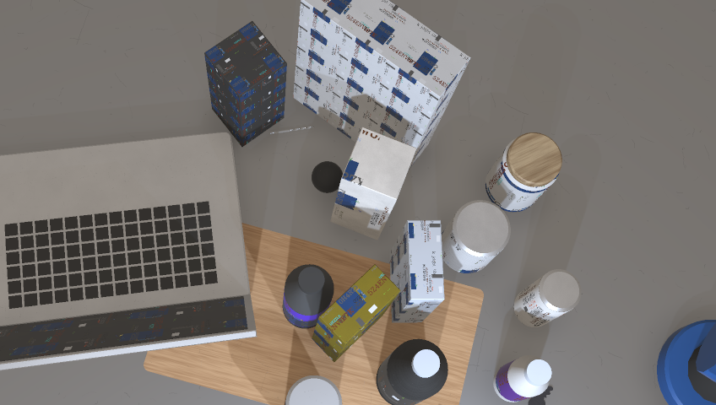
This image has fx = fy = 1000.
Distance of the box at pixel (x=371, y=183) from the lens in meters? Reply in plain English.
About 1.15 metres.
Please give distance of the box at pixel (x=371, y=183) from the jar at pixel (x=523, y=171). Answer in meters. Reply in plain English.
Just about 0.22 metres.
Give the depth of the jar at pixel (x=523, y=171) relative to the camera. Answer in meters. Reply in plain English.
About 1.25 metres.
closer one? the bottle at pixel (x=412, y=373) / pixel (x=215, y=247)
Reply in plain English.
I'd say the bottle at pixel (x=412, y=373).
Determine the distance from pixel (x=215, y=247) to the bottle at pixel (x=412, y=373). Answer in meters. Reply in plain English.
About 0.34 metres.
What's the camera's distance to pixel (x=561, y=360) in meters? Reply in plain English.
It's 1.32 metres away.
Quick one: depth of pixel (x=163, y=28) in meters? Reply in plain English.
Pixel (x=163, y=28) sits about 1.40 metres away.
